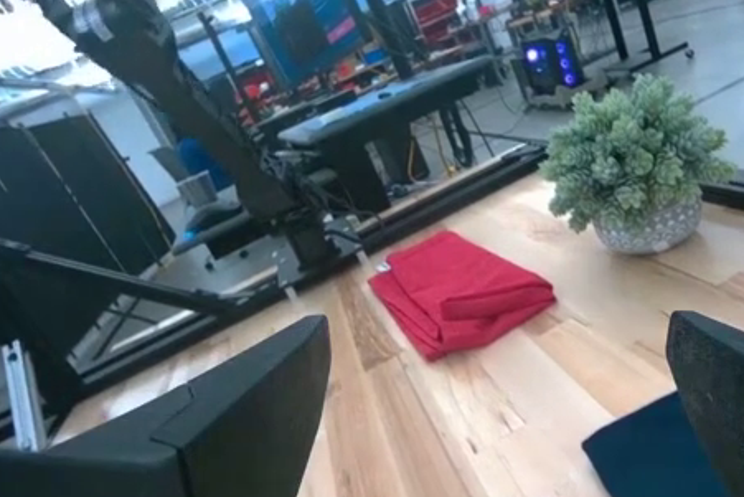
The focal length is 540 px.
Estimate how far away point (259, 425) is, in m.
0.076
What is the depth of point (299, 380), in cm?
8.9
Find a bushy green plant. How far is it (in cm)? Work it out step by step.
Position in the image: (632, 160)
Endpoints: (547, 179), (713, 127)
Size in pixels = √((713 − 547)² + (179 − 127)²) = 174 px
Actual size ≈ 13.2 cm
Distance from the camera = focal length × actual size ÷ size in pixels = 540 × 13.2 ÷ 174 = 41.0 cm
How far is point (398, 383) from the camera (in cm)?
44.7
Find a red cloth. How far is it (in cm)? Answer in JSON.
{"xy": [452, 309], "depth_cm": 46.1}
